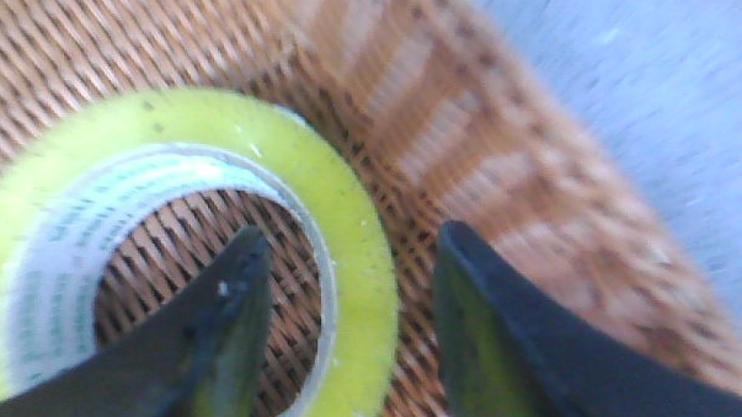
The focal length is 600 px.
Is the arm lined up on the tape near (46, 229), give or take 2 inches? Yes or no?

No.

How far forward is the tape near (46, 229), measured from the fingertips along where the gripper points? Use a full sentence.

In the gripper's forward direction, the gap from the tips to the tape near (46, 229) measures 43 millimeters.

